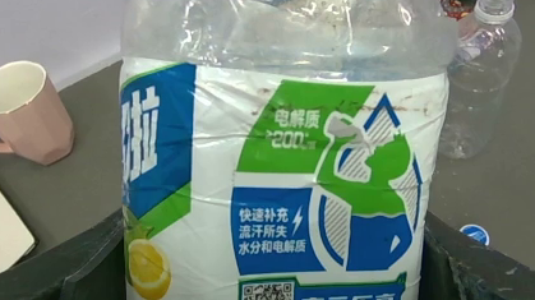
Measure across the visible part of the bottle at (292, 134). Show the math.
Real span ≈ 6.0 cm
Edge pixels: (123, 134), (438, 134)
Span in pixels = 438 − 123 = 315 px
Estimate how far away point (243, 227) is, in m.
0.088
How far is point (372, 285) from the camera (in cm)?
9.4
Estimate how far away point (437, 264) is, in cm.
9.4
